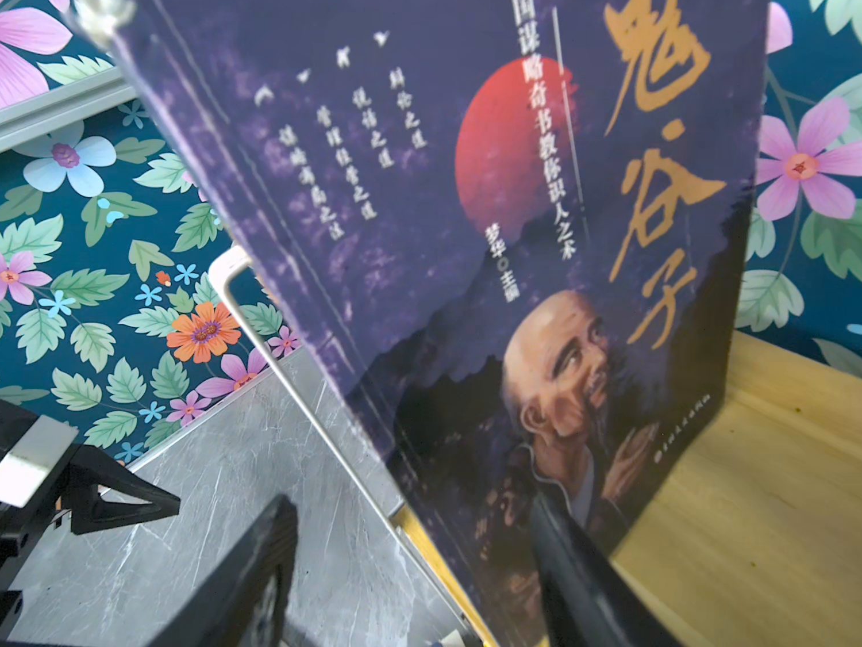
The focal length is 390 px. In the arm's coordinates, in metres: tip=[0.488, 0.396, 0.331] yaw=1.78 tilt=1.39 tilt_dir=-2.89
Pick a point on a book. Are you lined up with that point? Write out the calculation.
Book: pixel (465, 142)
Going straight down, the gripper lands at: (414, 535)
Gap right in the image ≈ 0.030 m
Gap up in the image ≈ 0.043 m
Image right, in the arm's axes = (cos(yaw), sin(yaw)) = (cos(1.78), sin(1.78)) = (-0.208, 0.978)
Image up, in the arm's axes = (-sin(yaw), cos(yaw)) = (-0.978, -0.208)
Move = gap right × image right + gap up × image up = 0.030 × (-0.208, 0.978) + 0.043 × (-0.978, -0.208) = (-0.048, 0.020) m
Target = tip + move = (0.488, 0.396) + (-0.048, 0.020) = (0.440, 0.416) m
Length of the move = √((-0.048)² + 0.020²) = 0.052 m
Lined up (within 0.02 m)? 0.052 ≥ 0.02, so no
